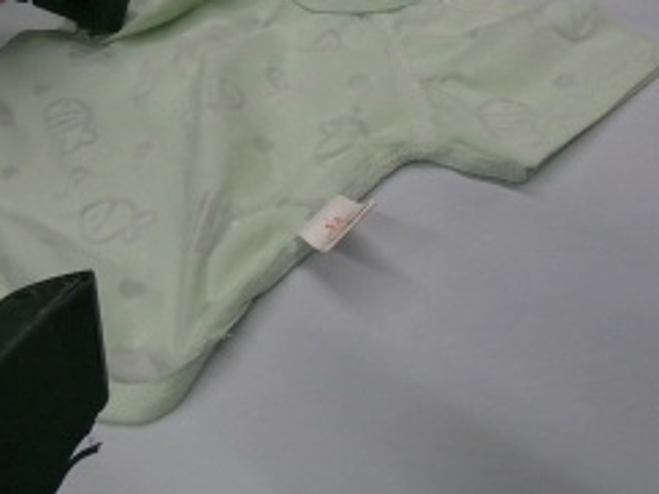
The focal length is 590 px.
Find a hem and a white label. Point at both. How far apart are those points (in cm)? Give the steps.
Hem: pixel (223, 318), depth ≈ 17.5 cm
White label: pixel (334, 226), depth ≈ 17.8 cm
Difference across the image ≈ 4.3 cm
Depth difference = 17.8 - 17.5 = 0.3 cm
Straight-line distance = sqrt(difference across the image^2 + depth difference^2) = sqrt(4.3^2 + 0.3^2) = 4.3 cm
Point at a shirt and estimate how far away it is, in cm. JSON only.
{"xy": [234, 128], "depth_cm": 22.3}
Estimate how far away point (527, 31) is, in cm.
23.8
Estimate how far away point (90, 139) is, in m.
0.24
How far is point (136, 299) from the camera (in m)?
0.19
